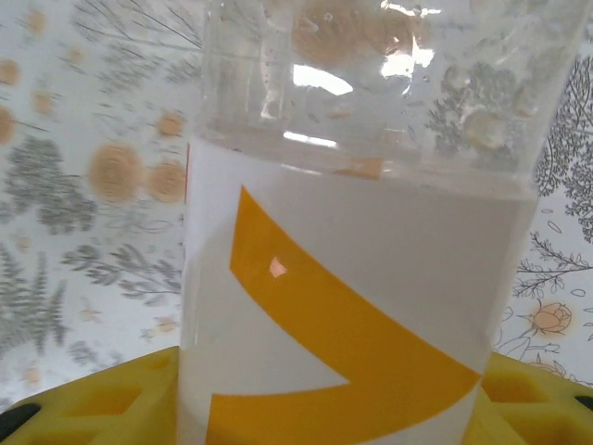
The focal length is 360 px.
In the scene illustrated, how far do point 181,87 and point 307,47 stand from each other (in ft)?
0.29

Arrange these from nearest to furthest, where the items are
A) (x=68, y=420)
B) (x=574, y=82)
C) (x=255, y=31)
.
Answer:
1. (x=68, y=420)
2. (x=574, y=82)
3. (x=255, y=31)

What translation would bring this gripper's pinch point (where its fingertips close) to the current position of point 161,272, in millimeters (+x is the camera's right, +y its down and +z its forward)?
(-95, -1, 154)

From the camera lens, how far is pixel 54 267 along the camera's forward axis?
26.3 cm

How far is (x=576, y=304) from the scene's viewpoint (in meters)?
0.20

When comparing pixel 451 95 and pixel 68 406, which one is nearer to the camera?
pixel 68 406

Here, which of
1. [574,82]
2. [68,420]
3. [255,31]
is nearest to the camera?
[68,420]

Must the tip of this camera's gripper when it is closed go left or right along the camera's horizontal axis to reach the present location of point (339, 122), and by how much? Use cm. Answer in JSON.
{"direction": "right", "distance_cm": 2.4}

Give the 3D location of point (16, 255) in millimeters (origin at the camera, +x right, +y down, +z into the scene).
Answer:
(-213, 25, 269)

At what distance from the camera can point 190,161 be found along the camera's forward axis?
240mm

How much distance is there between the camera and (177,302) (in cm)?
24.6

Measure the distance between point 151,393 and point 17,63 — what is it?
30.7 cm

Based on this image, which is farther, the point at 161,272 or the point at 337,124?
the point at 161,272

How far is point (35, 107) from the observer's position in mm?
263

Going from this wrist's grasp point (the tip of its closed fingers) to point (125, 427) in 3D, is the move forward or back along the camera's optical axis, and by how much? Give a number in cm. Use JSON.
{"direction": "back", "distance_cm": 3.8}

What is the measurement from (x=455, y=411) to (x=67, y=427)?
6.2 centimetres

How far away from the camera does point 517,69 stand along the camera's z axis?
203 millimetres

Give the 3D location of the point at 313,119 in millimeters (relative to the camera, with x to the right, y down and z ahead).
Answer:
(9, -65, 227)

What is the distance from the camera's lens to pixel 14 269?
27.0 cm

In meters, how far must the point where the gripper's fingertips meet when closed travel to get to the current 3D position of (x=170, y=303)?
0.18

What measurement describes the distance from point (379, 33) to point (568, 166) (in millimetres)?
132

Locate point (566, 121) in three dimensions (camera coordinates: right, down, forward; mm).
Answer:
(149, -56, 199)

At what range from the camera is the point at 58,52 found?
10.15 inches

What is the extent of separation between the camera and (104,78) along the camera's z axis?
252mm

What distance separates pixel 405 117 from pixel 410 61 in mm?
33

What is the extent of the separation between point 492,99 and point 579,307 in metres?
0.13

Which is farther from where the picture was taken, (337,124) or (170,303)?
(170,303)
